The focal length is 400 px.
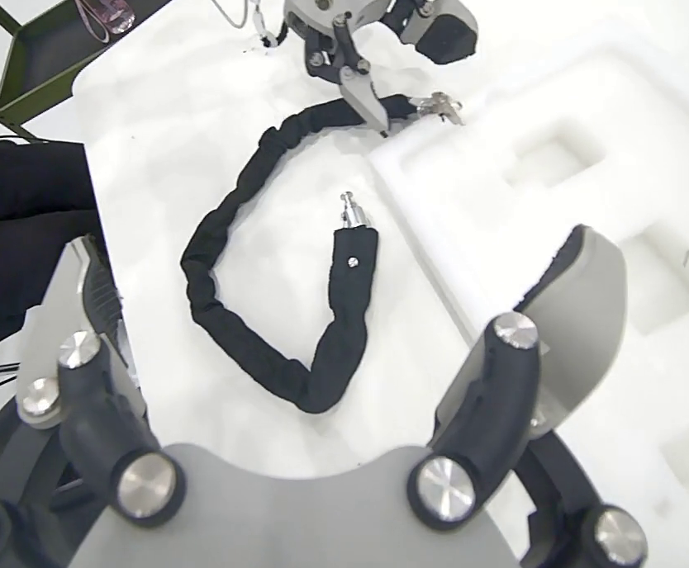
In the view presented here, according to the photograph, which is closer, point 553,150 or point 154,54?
point 553,150

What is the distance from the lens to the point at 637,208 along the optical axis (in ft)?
0.78

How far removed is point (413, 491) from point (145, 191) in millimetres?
425

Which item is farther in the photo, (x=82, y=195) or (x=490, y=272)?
(x=82, y=195)

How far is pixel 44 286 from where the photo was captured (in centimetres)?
54.3

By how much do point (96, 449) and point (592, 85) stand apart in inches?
12.99

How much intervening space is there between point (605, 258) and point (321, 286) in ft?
0.79

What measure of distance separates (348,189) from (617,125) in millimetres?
197

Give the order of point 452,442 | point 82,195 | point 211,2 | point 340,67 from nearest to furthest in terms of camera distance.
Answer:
point 452,442 → point 340,67 → point 211,2 → point 82,195

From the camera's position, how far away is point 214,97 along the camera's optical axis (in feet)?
1.34

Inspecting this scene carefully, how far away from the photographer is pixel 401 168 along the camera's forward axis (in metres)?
0.28

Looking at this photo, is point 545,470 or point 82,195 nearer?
point 545,470

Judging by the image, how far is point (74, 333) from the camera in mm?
86

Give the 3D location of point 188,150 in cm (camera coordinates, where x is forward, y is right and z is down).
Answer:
(39.7, -17.1, -14.0)

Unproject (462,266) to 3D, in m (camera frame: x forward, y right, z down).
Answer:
(0.252, 0.071, -0.010)

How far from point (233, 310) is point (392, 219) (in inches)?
6.02

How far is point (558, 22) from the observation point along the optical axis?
1.027ft

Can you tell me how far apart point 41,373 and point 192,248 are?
0.27m

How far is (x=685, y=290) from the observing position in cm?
22.2

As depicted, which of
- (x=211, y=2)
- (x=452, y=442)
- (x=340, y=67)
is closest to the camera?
(x=452, y=442)

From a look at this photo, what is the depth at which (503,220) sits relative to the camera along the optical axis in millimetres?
257

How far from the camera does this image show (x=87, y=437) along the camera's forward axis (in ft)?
0.22

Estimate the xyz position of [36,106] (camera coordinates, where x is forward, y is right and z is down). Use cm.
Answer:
(75.0, -68.1, -38.1)
